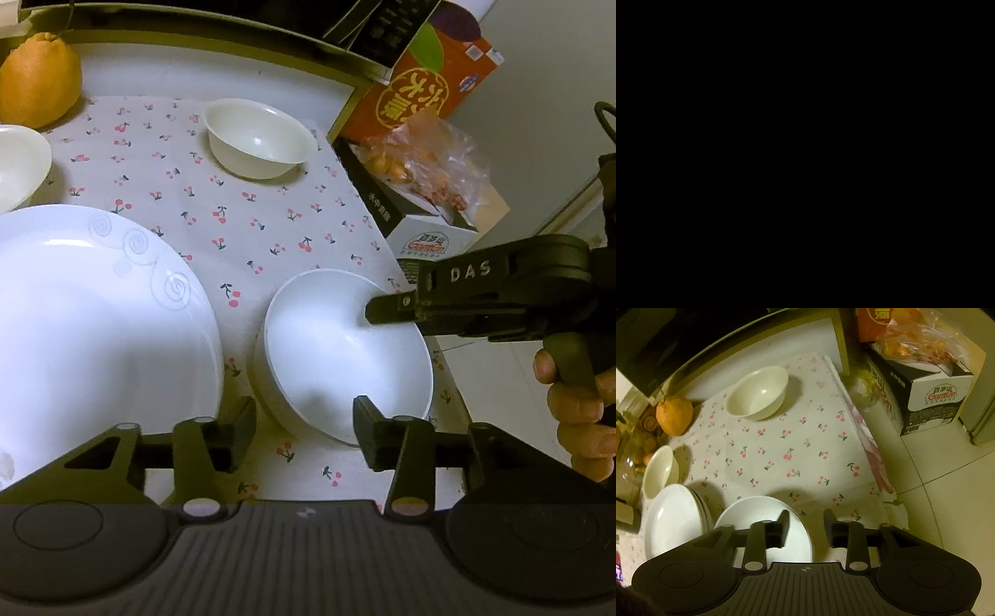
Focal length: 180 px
point (836,511) distance from viewpoint: 19 centimeters
point (827,587) or point (798,324) farther away: point (798,324)
nearer item, point (858,456) vs point (766,430): point (858,456)
